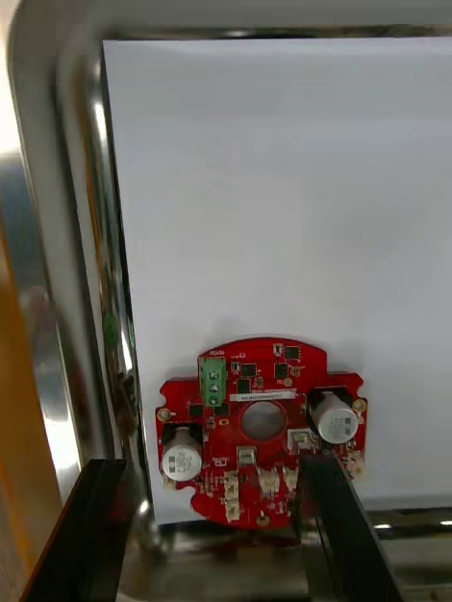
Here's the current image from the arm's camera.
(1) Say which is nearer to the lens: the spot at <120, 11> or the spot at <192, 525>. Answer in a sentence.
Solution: I'd say the spot at <120, 11>.
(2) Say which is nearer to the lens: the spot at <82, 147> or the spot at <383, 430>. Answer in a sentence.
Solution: I'd say the spot at <82, 147>.
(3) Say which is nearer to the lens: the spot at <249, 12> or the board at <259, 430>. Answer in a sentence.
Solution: I'd say the spot at <249, 12>.
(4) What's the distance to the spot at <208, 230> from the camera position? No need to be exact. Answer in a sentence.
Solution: It's roughly 14 cm from the lens.
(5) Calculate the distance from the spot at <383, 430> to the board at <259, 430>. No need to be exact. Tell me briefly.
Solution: About 6 cm.
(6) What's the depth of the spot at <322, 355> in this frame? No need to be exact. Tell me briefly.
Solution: 16 cm from the camera.
